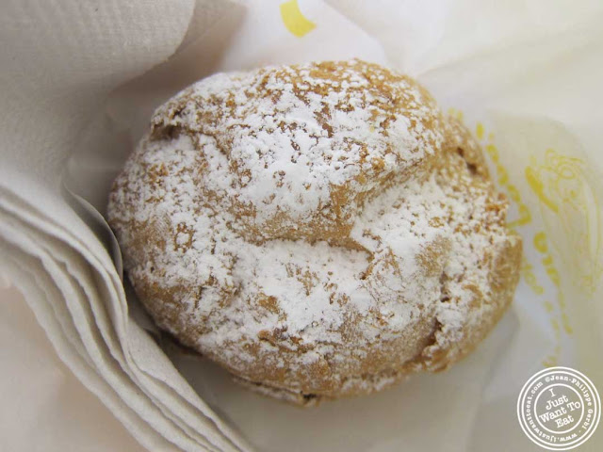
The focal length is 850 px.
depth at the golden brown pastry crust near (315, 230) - 16.8 centimetres
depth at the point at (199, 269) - 17.1 centimetres
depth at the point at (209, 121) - 17.7 centimetres
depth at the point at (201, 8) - 19.0 centimetres
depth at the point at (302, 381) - 17.3 centimetres
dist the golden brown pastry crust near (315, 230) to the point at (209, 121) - 3.3 centimetres
